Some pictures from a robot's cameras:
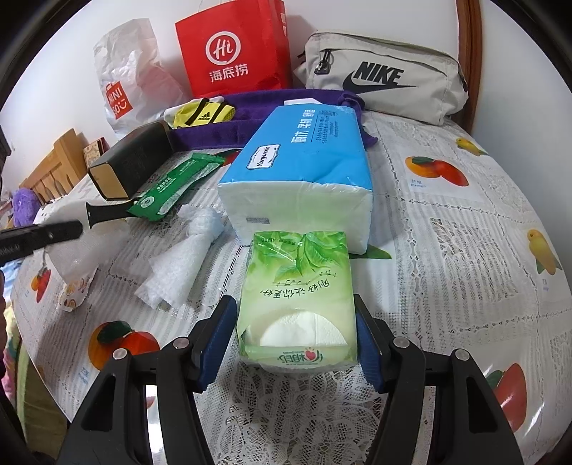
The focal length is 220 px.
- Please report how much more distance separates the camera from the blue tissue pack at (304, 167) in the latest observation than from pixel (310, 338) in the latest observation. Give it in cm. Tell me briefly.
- Depth difference is 2.7 cm.
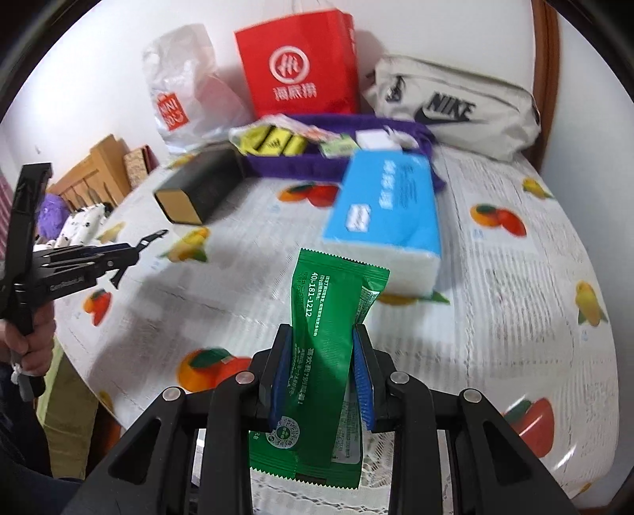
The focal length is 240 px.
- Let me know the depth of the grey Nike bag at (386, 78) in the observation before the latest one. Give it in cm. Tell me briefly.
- That's 29.3 cm.
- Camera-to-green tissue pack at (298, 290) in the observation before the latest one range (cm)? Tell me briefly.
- Roughly 10.2 cm from the viewpoint.
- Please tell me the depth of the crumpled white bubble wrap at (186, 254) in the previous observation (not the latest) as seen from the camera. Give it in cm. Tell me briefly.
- Maybe 13.8 cm.
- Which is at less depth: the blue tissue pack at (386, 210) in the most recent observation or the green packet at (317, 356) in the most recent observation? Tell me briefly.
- I'd say the green packet.
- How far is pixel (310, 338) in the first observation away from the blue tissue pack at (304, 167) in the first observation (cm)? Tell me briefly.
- Looks like 8.5 cm.
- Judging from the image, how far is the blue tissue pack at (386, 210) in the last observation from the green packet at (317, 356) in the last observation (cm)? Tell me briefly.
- Best guess: 12.3 cm.
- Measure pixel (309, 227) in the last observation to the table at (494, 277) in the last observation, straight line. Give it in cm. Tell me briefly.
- approx 20.4 cm
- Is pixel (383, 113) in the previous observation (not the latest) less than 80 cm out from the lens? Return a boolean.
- true
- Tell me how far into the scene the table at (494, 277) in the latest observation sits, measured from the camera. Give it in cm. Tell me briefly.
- It's roughly 19.4 cm from the lens.
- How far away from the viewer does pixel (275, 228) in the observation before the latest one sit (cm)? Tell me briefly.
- It's 13.6 cm away.
